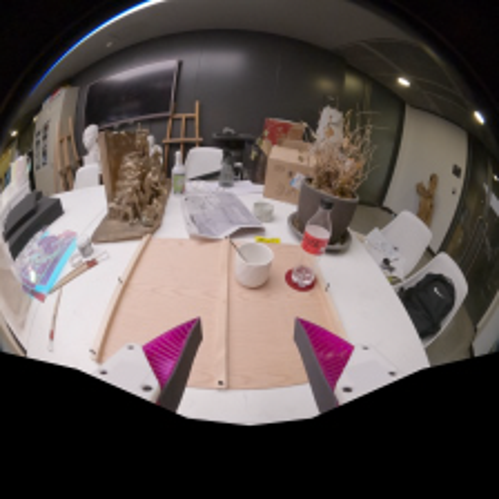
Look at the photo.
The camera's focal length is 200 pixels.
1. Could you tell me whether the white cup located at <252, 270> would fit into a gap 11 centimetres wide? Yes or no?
yes
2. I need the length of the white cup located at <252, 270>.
A ruler laid along the white cup located at <252, 270> would read about 11.1 centimetres.
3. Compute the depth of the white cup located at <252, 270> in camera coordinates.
In camera coordinates, the white cup located at <252, 270> has a depth of 44.3 centimetres.
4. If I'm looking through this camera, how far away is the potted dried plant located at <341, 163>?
From the look of it, the potted dried plant located at <341, 163> is 59.8 centimetres from the camera.
